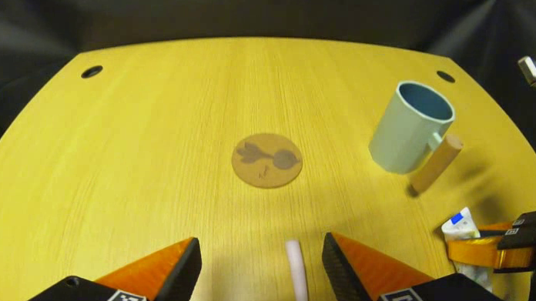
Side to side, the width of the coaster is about 7.7cm.
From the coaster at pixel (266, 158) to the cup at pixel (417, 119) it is 16.6cm.
